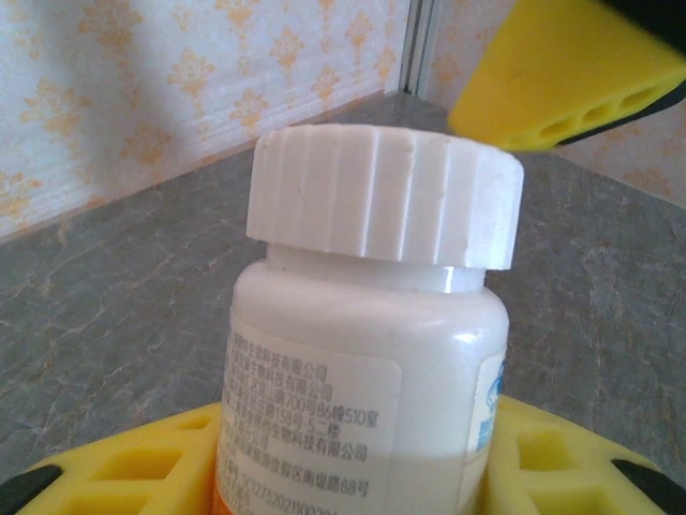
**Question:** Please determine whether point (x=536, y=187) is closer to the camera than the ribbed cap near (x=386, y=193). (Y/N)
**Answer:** N

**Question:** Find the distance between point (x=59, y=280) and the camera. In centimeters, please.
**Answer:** around 36.4 cm

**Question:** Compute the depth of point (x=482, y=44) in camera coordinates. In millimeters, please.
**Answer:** around 661 mm

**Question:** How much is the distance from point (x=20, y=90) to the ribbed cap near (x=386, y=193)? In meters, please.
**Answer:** around 0.435 m

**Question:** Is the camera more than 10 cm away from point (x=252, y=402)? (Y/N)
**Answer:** N

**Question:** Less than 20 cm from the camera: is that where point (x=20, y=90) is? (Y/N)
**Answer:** N

